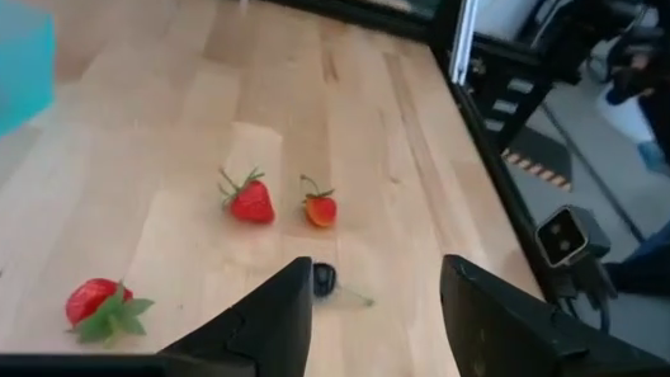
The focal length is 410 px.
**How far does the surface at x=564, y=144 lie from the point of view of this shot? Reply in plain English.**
From the viewpoint of this photo, the surface at x=564, y=144 is 266.2cm away.

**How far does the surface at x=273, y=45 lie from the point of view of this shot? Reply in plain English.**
From the viewpoint of this photo, the surface at x=273, y=45 is 53.1cm away.

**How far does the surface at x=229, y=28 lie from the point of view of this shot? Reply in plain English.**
From the viewpoint of this photo, the surface at x=229, y=28 is 52.6cm away.

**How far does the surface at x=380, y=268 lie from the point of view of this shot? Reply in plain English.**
From the viewpoint of this photo, the surface at x=380, y=268 is 32.4cm away.

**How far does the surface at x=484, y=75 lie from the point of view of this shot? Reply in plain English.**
From the viewpoint of this photo, the surface at x=484, y=75 is 72.9cm away.

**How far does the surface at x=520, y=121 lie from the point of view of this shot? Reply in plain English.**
From the viewpoint of this photo, the surface at x=520, y=121 is 79.4cm away.

